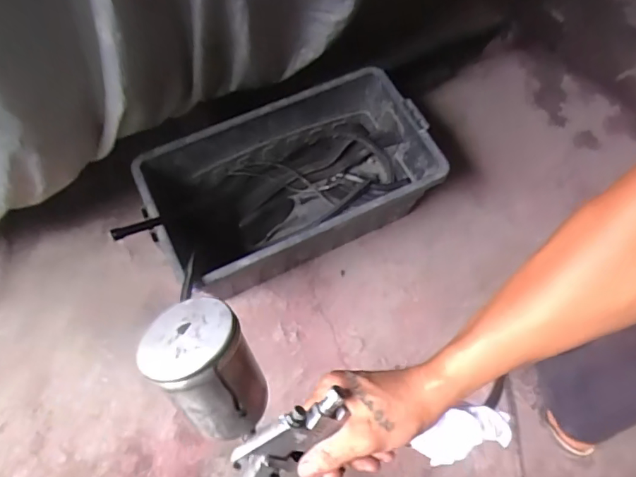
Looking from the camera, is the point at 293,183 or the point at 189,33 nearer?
the point at 189,33

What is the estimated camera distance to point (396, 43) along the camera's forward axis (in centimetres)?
109.1

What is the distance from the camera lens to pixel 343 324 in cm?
106.4

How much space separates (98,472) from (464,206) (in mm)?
981

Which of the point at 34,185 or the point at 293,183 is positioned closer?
the point at 34,185

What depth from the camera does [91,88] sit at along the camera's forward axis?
2.716 feet

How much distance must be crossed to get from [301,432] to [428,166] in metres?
0.749

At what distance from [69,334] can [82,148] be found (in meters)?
0.407

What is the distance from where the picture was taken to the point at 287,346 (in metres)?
1.059

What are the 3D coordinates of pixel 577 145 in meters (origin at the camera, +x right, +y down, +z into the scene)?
(0.677, -0.242, 1.261)

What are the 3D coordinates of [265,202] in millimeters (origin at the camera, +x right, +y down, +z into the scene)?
(-123, -85, 1126)

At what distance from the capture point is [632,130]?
127.3 centimetres

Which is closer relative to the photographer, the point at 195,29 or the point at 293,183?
the point at 195,29

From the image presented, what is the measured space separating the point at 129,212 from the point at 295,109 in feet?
1.536

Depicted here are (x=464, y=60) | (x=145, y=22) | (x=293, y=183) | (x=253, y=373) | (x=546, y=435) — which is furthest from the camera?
(x=464, y=60)

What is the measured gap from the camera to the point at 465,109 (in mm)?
1294

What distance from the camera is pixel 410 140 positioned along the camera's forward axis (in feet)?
3.418

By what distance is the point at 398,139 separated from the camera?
1058 mm

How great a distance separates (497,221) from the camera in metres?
1.184

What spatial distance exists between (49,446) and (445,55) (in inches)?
49.41

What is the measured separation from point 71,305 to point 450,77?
110.2 cm

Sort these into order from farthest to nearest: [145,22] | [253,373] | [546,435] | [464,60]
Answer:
[464,60]
[546,435]
[145,22]
[253,373]

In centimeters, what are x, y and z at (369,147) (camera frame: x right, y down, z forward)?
(12.4, -21.9, 115.8)
